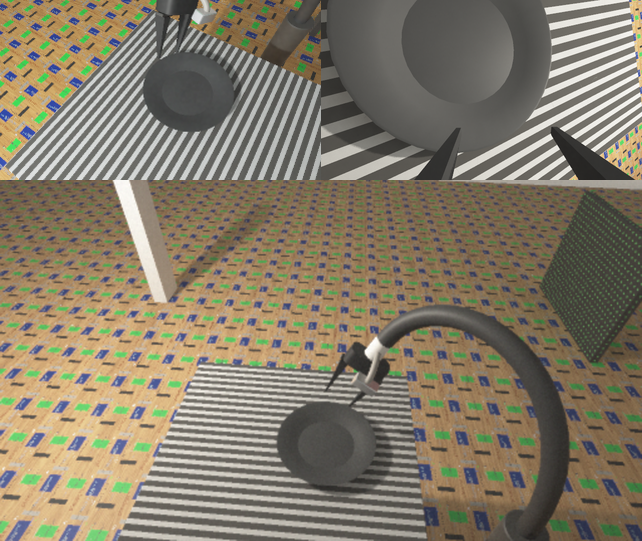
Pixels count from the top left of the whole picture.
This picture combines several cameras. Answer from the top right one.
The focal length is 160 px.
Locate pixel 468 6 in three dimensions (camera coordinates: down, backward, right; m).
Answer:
(-0.103, -0.191, -0.016)

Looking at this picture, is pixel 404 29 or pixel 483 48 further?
pixel 483 48

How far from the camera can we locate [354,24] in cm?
13.5

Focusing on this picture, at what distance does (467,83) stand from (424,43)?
2.58 inches

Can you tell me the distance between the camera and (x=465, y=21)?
7.48 inches

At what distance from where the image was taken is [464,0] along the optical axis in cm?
18.9

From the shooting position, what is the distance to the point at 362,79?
0.138 meters

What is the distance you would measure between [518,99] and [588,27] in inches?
8.31

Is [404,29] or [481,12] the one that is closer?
[404,29]

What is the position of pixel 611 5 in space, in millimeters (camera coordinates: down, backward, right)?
(-172, -319, 264)

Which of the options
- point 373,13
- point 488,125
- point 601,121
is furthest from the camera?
point 601,121

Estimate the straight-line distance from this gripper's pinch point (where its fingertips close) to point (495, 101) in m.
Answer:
0.089

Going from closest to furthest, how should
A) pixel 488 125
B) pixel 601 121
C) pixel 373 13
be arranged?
pixel 373 13 < pixel 488 125 < pixel 601 121

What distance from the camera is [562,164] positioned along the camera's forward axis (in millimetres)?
273

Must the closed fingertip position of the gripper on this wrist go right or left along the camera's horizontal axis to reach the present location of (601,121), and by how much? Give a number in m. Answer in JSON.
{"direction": "right", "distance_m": 0.225}

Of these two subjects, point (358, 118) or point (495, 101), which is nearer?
point (358, 118)

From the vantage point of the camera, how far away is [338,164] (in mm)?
147

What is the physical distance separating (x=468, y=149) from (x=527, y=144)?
107 mm

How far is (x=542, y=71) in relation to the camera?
0.222 metres

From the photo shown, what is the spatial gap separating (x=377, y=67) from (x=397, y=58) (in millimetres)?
21

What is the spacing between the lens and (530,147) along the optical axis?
243 millimetres

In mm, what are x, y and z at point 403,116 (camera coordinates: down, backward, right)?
(26, -154, -77)

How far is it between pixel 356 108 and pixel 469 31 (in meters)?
0.145

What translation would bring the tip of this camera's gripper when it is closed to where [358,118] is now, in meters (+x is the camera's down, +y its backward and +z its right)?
(-0.003, -0.034, -0.138)

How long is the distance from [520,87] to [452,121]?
0.104 meters

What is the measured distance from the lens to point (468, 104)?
19.4 centimetres
